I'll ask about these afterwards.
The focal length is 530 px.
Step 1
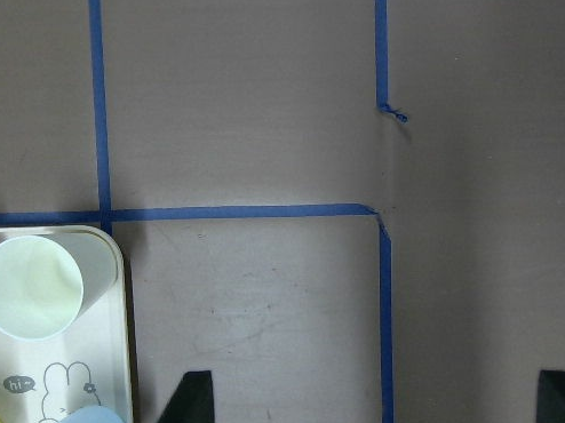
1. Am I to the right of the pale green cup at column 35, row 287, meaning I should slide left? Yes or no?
yes
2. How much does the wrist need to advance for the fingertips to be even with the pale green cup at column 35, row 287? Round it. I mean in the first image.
about 27 cm
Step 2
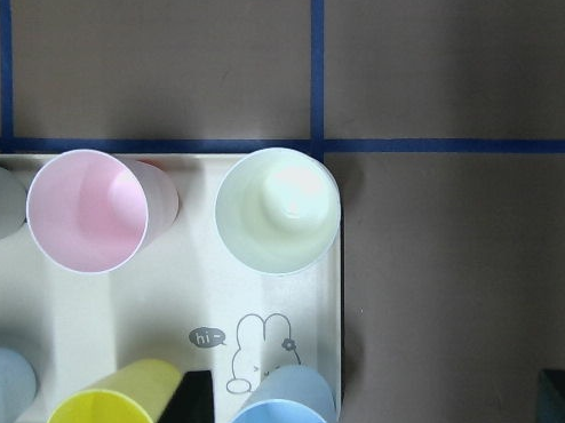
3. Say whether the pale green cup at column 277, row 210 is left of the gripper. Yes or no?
yes
